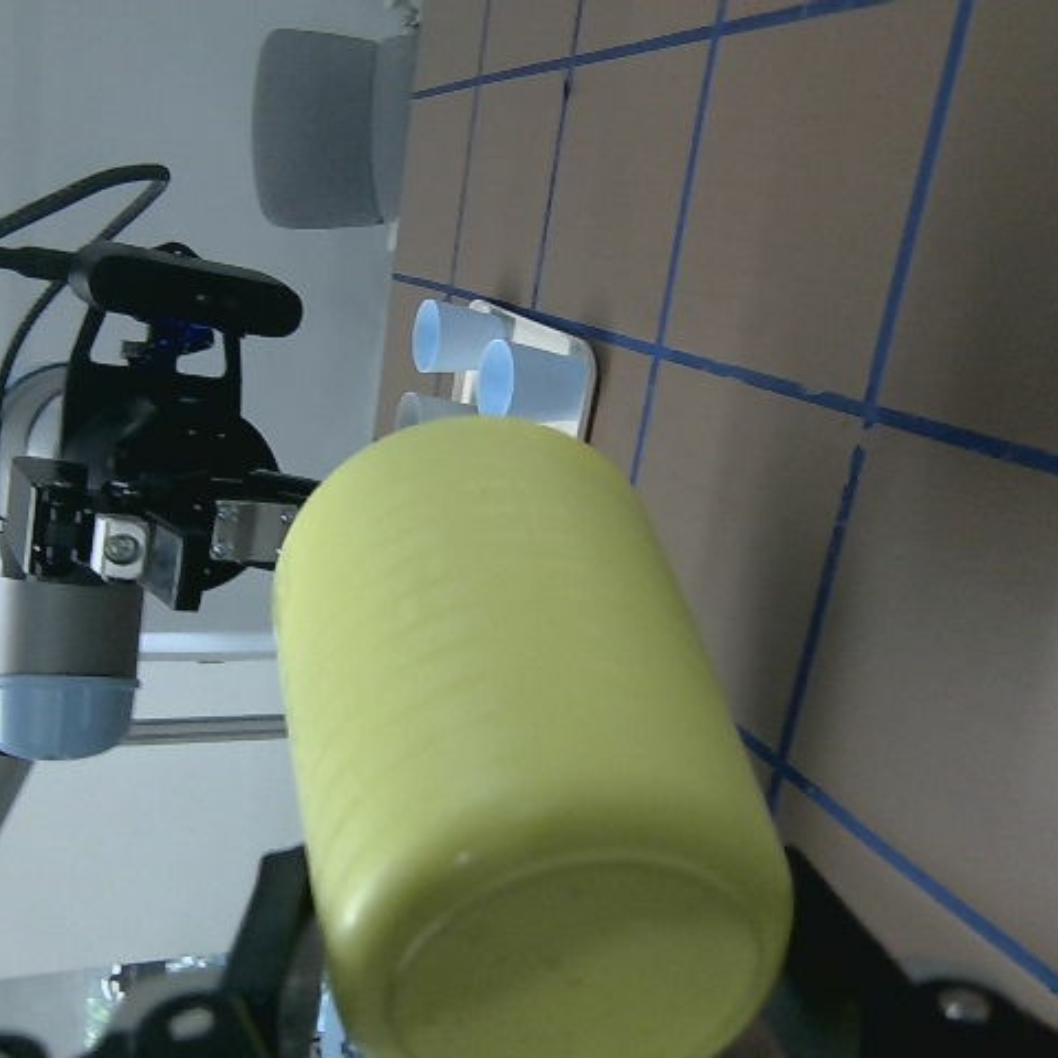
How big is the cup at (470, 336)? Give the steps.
Physical size: about 10.2 cm
Opposite edges: (413, 336), (505, 336)
Size in the image = 505 - 413 = 92 px
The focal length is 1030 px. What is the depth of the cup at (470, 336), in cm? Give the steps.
Distance from the camera = focal length * physical size / size in the image = 1030 * 10.2 / 92 = 114.2 cm
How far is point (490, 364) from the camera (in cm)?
94.2
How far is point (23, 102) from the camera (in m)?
1.86
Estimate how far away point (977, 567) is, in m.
0.54
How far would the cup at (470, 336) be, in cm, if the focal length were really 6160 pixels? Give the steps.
Distance from the camera = focal length * physical size / size in the image = 6160 * 10.2 / 92 = 683.0 cm
